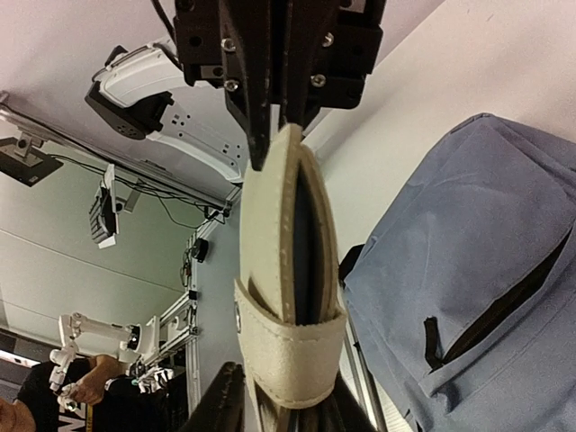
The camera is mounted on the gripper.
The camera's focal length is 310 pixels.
**Question:** What is the direct line distance between the case at (288, 271) and the bag at (469, 271)?
**Answer:** About 21.4 cm.

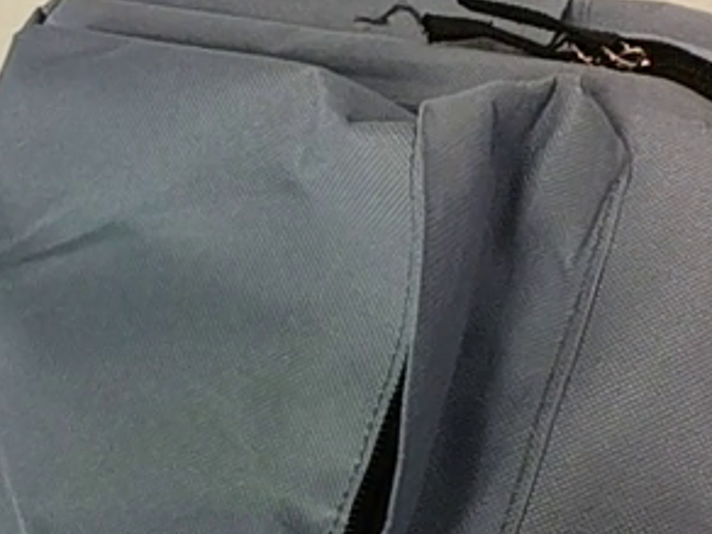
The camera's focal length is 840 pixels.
**Question:** What is the direct line distance between the surface at (342, 364) and the student bag at (447, 401)?
**Answer:** About 2.5 cm.

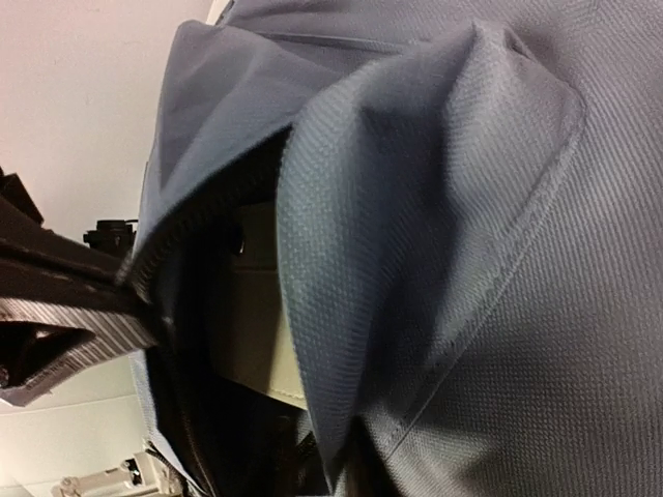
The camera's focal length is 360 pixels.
**Question:** What is the direct line distance between the student bag at (518, 259) and the surface at (501, 405)?
**Answer:** About 3.4 cm.

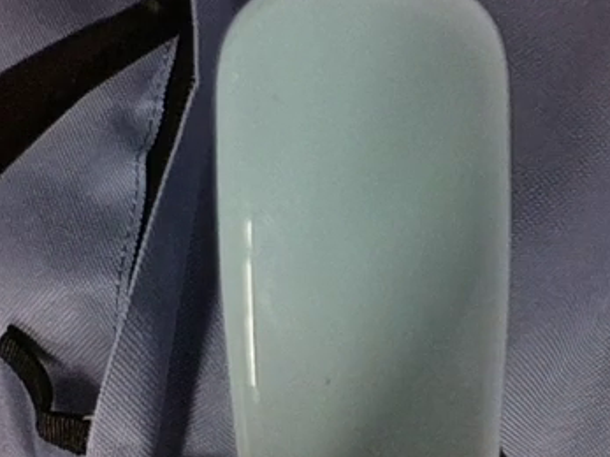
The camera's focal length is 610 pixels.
**Question:** What is the direct line distance between the surface at (456, 234) and the pale mint oblong case at (359, 269)?
**Answer:** About 1.0 cm.

